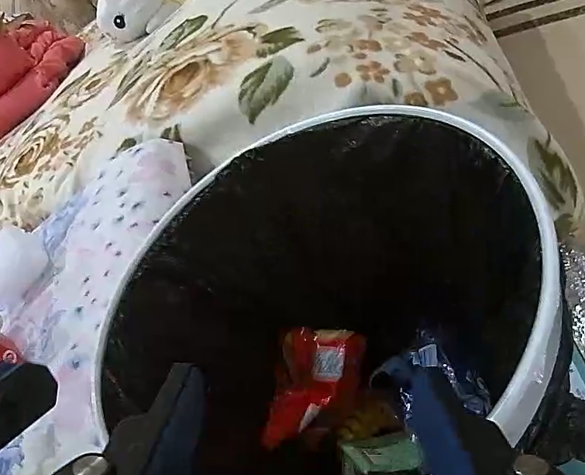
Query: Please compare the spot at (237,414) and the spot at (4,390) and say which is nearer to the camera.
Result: The spot at (4,390) is the nearer one.
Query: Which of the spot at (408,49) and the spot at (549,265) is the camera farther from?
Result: I'd go with the spot at (408,49).
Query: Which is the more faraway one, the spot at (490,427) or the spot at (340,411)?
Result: That would be the spot at (340,411).
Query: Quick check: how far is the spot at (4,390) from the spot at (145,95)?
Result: Just about 43.5 centimeters.
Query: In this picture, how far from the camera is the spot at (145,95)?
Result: Roughly 50.2 centimeters from the viewpoint.
